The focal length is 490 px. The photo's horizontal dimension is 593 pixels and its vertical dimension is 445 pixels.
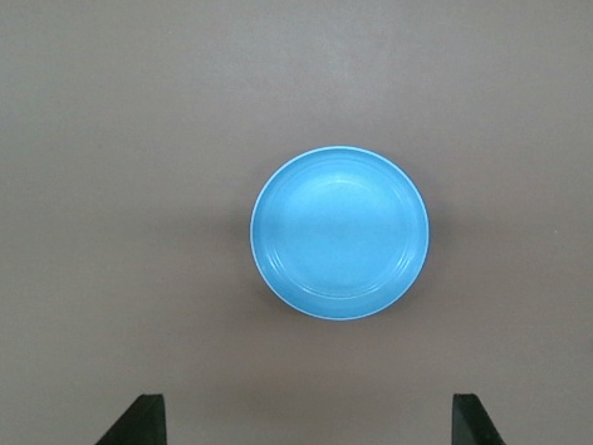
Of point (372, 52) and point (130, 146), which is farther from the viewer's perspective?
point (130, 146)

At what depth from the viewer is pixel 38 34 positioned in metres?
0.546

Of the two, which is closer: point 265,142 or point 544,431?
point 265,142

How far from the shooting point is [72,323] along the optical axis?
0.609 meters

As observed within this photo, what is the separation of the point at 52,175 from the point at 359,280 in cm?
37.1

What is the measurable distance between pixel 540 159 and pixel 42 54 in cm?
56.4

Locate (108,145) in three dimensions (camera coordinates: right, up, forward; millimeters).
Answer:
(-209, 87, 563)

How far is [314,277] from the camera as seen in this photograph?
570mm

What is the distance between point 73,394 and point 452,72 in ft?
1.950

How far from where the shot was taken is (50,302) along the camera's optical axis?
0.605 m

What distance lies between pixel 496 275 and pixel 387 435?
24.6 cm

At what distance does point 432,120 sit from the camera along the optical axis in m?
0.532

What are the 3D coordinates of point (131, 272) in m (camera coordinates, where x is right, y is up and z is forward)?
(-0.193, -0.058, 0.591)

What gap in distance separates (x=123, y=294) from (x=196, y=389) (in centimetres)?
14.6

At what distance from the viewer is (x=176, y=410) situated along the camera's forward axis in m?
0.622

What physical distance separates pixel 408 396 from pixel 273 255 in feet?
0.811

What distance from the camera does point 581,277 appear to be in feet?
1.813

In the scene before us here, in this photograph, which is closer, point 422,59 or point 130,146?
point 422,59

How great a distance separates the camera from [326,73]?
53.1 cm

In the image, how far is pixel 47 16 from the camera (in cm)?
54.1

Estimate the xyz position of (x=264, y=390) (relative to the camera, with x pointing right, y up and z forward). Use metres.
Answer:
(-0.039, -0.208, 0.609)
